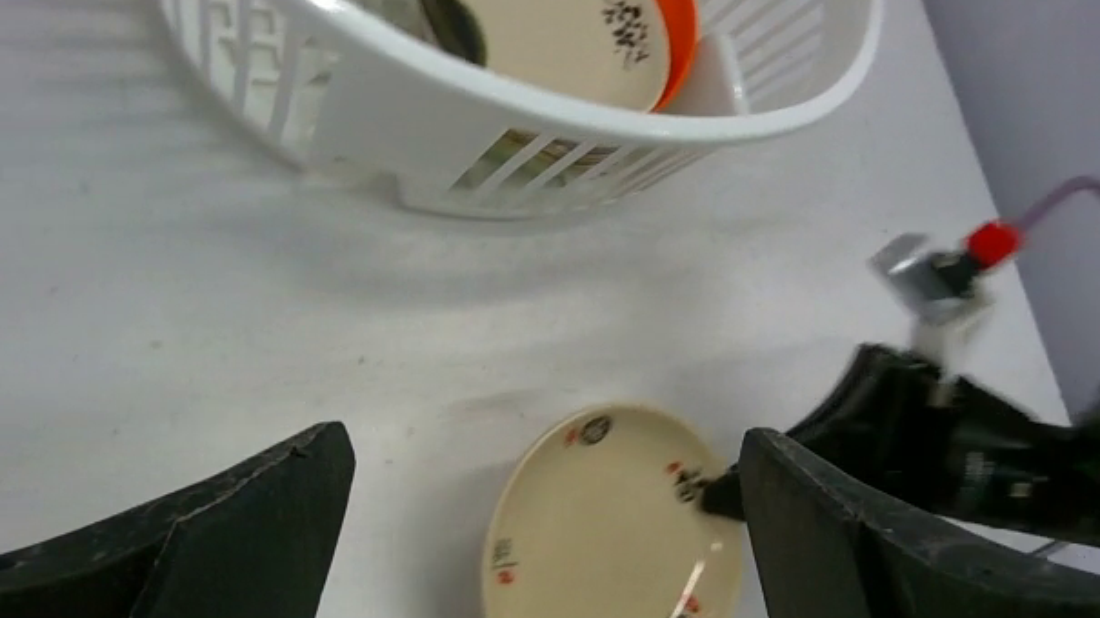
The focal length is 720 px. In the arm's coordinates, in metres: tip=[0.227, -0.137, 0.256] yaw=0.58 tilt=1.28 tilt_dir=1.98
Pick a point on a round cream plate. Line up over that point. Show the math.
Round cream plate: at (611, 580)
Spot straight below the gripper: (314, 539)
Offset right in the image ≈ 0.145 m
Offset up in the image ≈ -0.016 m
Image right, in the arm's axes = (cos(yaw), sin(yaw)) = (cos(0.58), sin(0.58)) = (0.836, 0.548)
Image up, in the arm's axes = (-sin(yaw), cos(yaw)) = (-0.548, 0.836)
Move = offset right * image right + offset up * image up = 0.145 * (0.836, 0.548) + (-0.016) * (-0.548, 0.836) = (0.130, 0.066) m
Goal = tip + move = (0.227, -0.137) + (0.130, 0.066) = (0.357, -0.071) m
Distance to move = sqrt(0.130^2 + 0.066^2) = 0.146 m
Lined up before moving (within 0.02 m)? 0.146 >= 0.02, so no
